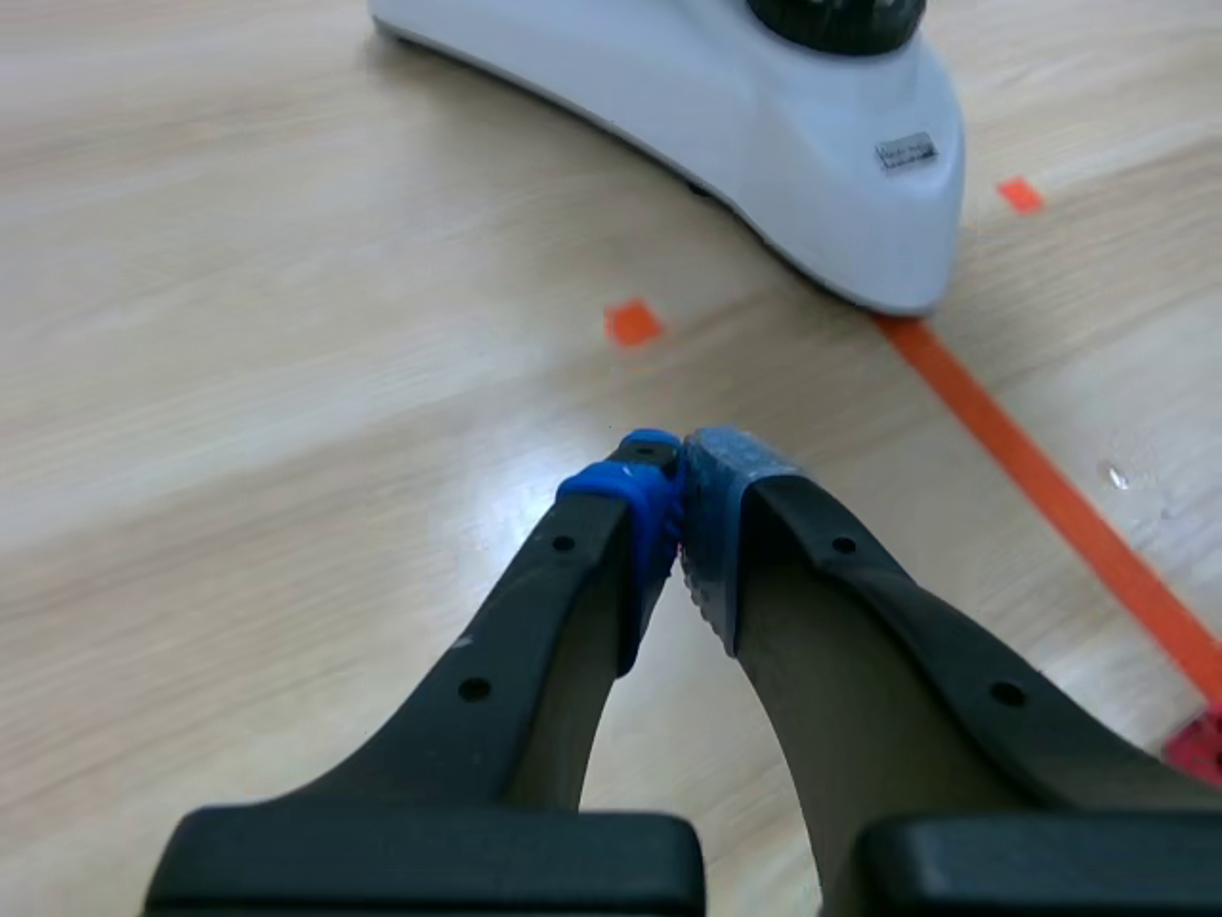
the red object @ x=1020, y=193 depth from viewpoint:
36 cm
